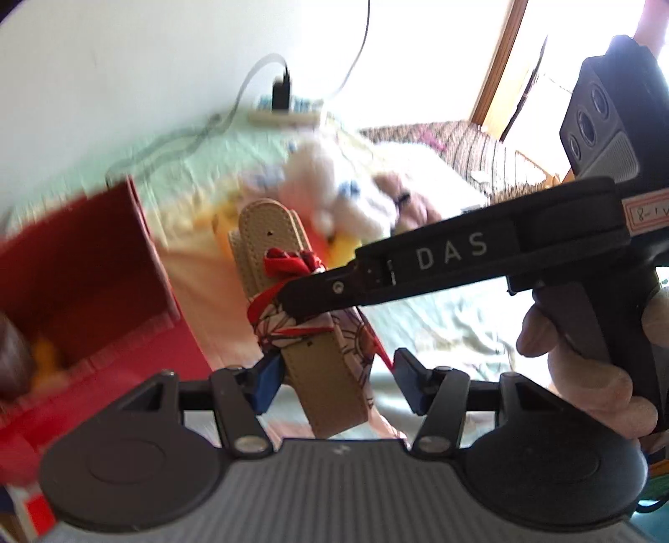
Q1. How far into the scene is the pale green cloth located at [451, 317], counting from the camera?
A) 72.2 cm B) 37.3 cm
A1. B)

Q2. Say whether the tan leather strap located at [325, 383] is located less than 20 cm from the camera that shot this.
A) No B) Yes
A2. B)

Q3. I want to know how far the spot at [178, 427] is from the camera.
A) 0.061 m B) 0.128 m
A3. A)

